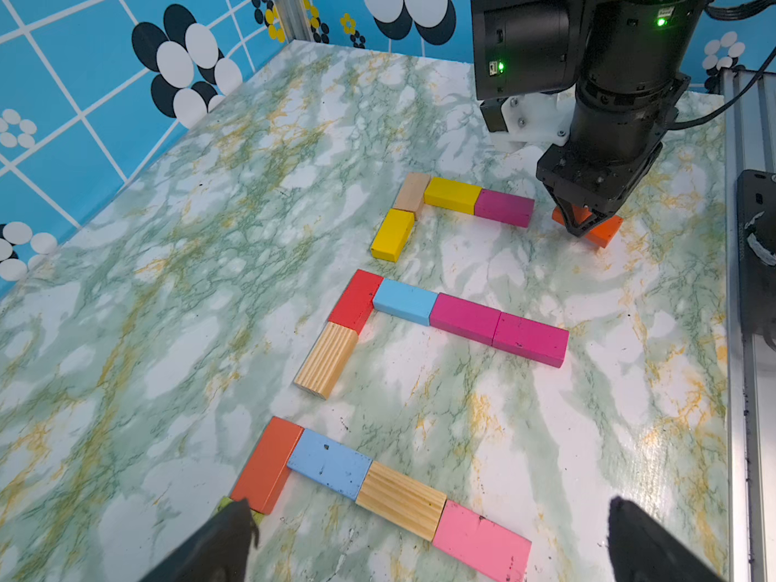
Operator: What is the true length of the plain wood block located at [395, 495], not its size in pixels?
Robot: 2.3 in.
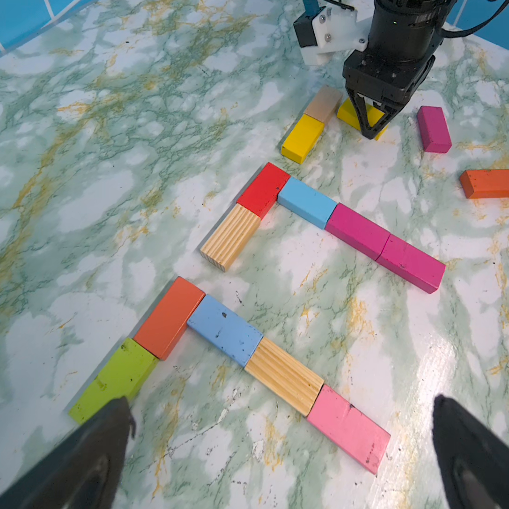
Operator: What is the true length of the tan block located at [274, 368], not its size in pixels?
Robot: 2.3 in.
